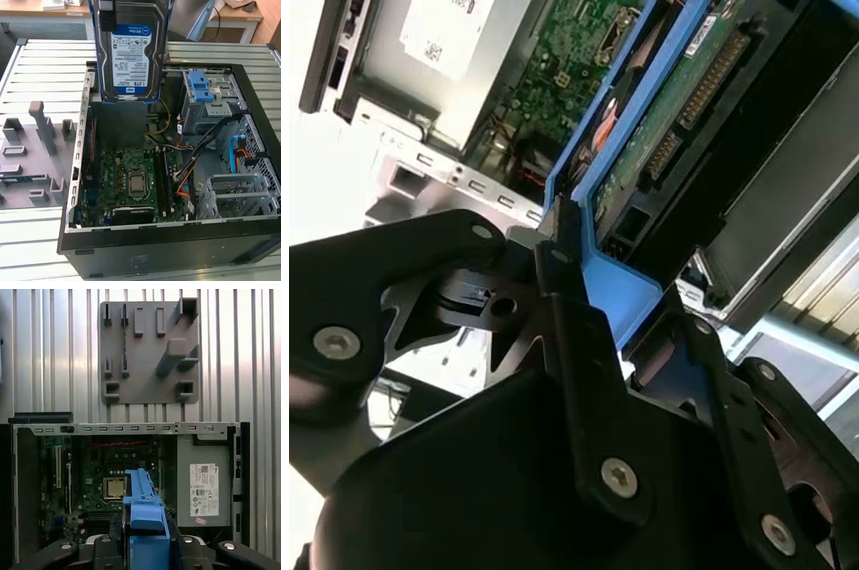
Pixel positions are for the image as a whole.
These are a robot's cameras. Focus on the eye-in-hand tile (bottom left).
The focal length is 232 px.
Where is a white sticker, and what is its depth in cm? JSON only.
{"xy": [204, 482], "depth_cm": 34.2}
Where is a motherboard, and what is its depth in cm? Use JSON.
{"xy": [111, 482], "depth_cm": 47.5}
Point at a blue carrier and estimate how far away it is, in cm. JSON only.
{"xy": [142, 505], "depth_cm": 13.9}
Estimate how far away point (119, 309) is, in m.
0.49
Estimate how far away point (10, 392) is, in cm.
49.1
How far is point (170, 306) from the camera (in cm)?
48.8
